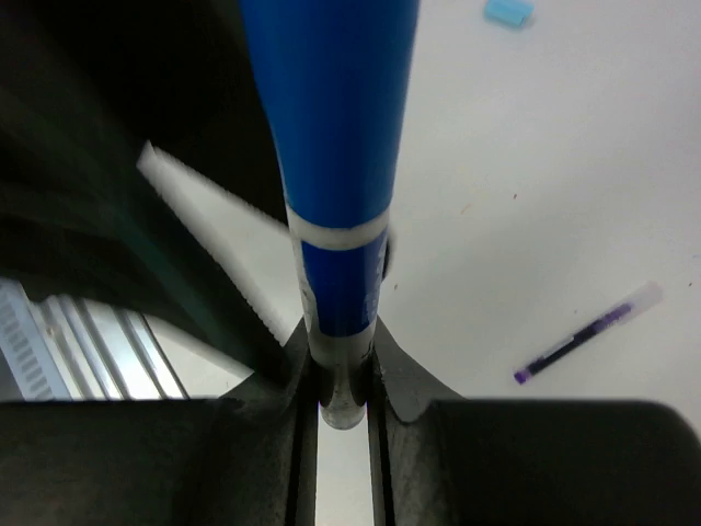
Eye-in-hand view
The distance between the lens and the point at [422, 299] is 375mm.
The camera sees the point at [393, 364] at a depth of 99mm.
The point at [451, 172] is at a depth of 399mm.
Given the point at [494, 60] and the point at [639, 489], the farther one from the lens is the point at [494, 60].
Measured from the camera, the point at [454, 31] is 434mm away.
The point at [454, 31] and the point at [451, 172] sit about 157mm from each other.
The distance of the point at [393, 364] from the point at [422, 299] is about 280mm.
